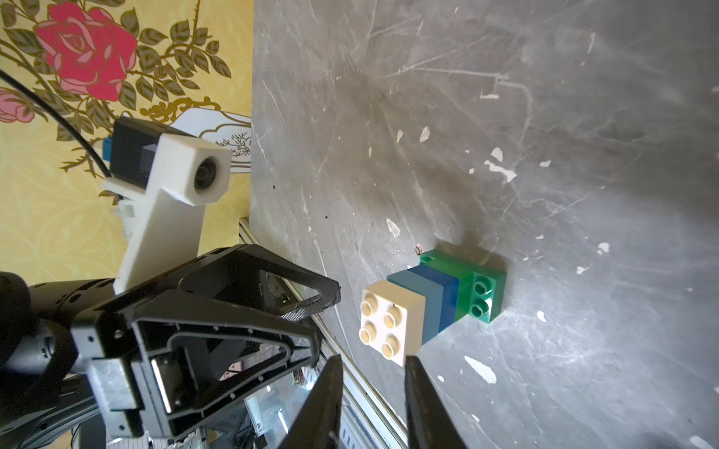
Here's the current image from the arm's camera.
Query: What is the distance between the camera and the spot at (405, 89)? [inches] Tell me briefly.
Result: Close to 9.3 in.
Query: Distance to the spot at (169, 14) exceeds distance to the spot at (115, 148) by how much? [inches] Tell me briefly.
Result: Estimated 11.1 in.
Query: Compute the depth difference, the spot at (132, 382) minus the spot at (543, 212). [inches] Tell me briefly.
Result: Around -1.5 in, I think.
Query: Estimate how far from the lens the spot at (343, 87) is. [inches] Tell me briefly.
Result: Its depth is about 11.8 in.
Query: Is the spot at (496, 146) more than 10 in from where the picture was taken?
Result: no
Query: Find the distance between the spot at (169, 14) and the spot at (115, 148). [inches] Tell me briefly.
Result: Estimated: 17.5 in.
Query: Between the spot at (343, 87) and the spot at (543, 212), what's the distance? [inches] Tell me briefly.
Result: roughly 9.6 in
